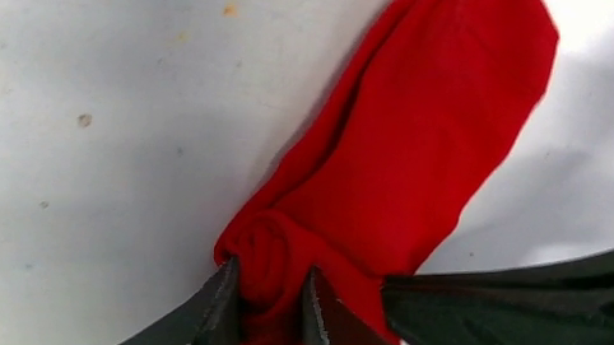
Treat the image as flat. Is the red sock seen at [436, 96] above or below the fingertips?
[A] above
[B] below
[A] above

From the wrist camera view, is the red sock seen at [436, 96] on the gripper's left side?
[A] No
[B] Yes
[A] No

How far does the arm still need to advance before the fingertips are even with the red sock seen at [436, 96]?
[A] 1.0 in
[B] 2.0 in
[B] 2.0 in

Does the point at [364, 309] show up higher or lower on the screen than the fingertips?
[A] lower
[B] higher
[A] lower

